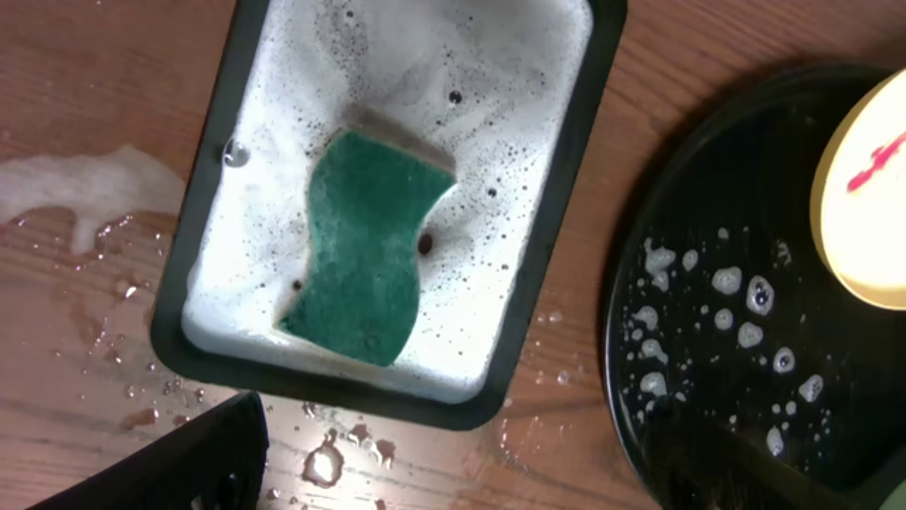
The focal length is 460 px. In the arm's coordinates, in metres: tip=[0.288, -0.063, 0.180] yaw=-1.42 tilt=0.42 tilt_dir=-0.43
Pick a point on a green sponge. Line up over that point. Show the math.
Green sponge: at (360, 248)
Going straight down, the gripper lands at: (382, 285)
Gap right in the picture ≈ -0.011 m
Gap up in the picture ≈ 0.020 m
Picture right, in the arm's axes = (cos(yaw), sin(yaw)) = (cos(-1.42), sin(-1.42)) = (0.150, -0.989)
Picture up, in the arm's axes = (-sin(yaw), cos(yaw)) = (0.989, 0.150)
Move = gap right × picture right + gap up × picture up = -0.011 × (0.150, -0.989) + 0.020 × (0.989, 0.150) = (0.018, 0.014) m
New position = tip + move = (0.288, -0.063) + (0.018, 0.014) = (0.306, -0.049) m
Length of the move = √(0.018² + 0.014²) = 0.023 m
Lined up before the move (within 0.02 m)? 0.023 ≥ 0.02, so no
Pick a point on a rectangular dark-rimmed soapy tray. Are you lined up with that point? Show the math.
Rectangular dark-rimmed soapy tray: at (558, 213)
Going straight down, the gripper lands at: (382, 285)
Gap right in the picture ≈ 0.111 m
Gap up in the picture ≈ 0.040 m
Picture right, in the arm's axes = (cos(yaw), sin(yaw)) = (cos(-1.42), sin(-1.42)) = (0.150, -0.989)
Picture up, in the arm's axes = (-sin(yaw), cos(yaw)) = (0.989, 0.150)
Move = gap right × picture right + gap up × picture up = 0.111 × (0.150, -0.989) + 0.040 × (0.989, 0.150) = (0.056, -0.104) m
New position = tip + move = (0.288, -0.063) + (0.056, -0.104) = (0.344, -0.167) m
Length of the move = √(0.056² + (-0.104)²) = 0.118 m
Lined up (within 0.02 m)? 0.118 ≥ 0.02, so no
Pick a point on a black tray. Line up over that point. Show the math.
Black tray: at (708, 353)
Going straight down, the gripper lands at: (382, 285)
Gap right in the picture ≈ 0.235 m
Gap up in the picture ≈ -0.059 m
Picture right, in the arm's axes = (cos(yaw), sin(yaw)) = (cos(-1.42), sin(-1.42)) = (0.150, -0.989)
Picture up, in the arm's axes = (-sin(yaw), cos(yaw)) = (0.989, 0.150)
Move = gap right × picture right + gap up × picture up = 0.235 × (0.150, -0.989) + (-0.059) × (0.989, 0.150) = (-0.023, -0.241) m
New position = tip + move = (0.288, -0.063) + (-0.023, -0.241) = (0.265, -0.304) m
Length of the move = √((-0.023)² + (-0.241)²) = 0.242 m
Lined up before the move (within 0.02 m)? 0.242 ≥ 0.02, so no
